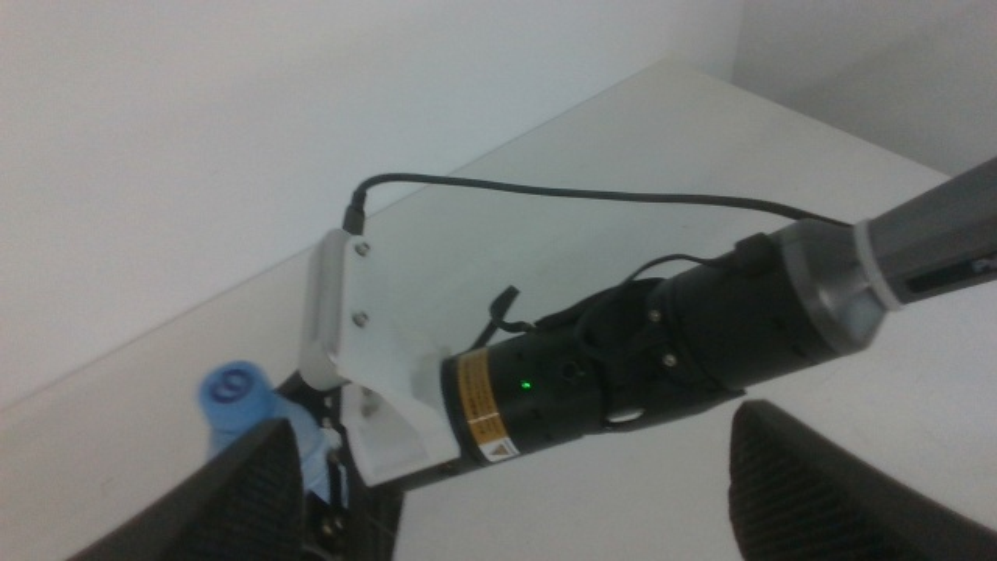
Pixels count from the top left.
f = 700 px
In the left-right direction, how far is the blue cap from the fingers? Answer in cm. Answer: left: 12.3
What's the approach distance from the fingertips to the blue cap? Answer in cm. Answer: 18.5
